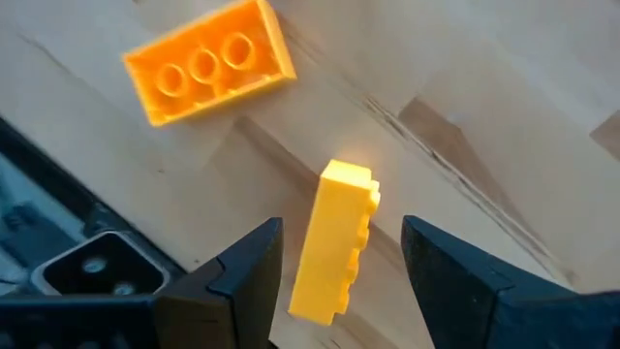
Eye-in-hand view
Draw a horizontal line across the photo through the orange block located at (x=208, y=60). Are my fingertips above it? No.
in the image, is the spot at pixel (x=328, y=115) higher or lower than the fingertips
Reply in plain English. In the image, the spot at pixel (x=328, y=115) appears higher than the fingertips.
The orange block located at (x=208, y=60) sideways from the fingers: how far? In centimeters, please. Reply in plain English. The lateral move that lines the hand up with the orange block located at (x=208, y=60) is 5 cm left.
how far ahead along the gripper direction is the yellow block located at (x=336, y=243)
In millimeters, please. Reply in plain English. Along the tool axis, the yellow block located at (x=336, y=243) sits beyond the tool tip by 9 mm.
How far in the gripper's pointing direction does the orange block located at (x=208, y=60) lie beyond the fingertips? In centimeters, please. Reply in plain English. Counting only the direction the gripper points, the orange block located at (x=208, y=60) is ahead of the jaw tips by 4 cm.
